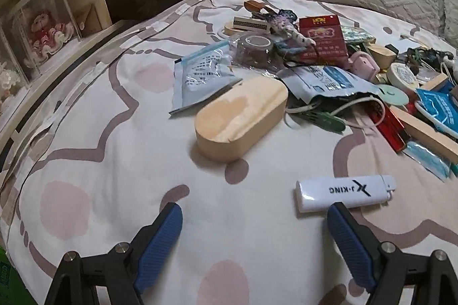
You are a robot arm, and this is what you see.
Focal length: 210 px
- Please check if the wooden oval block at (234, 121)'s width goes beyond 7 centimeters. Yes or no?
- no
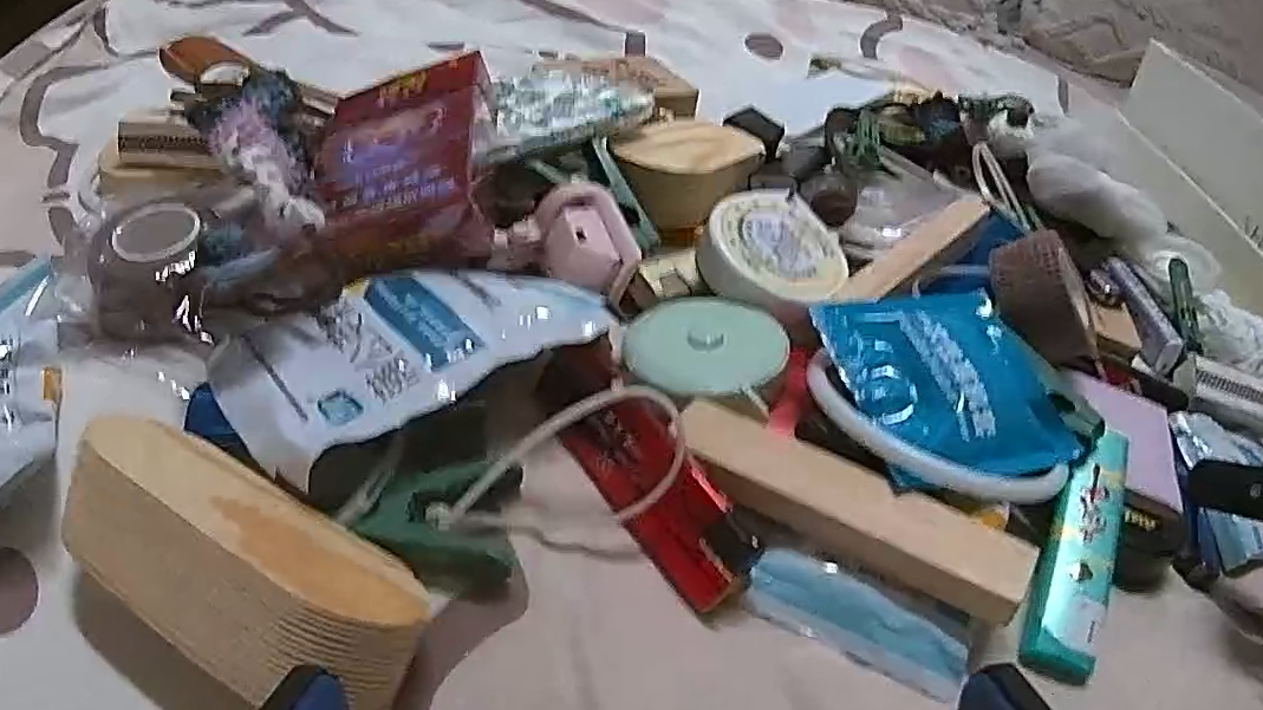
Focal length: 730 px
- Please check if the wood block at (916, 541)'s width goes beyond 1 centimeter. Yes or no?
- yes
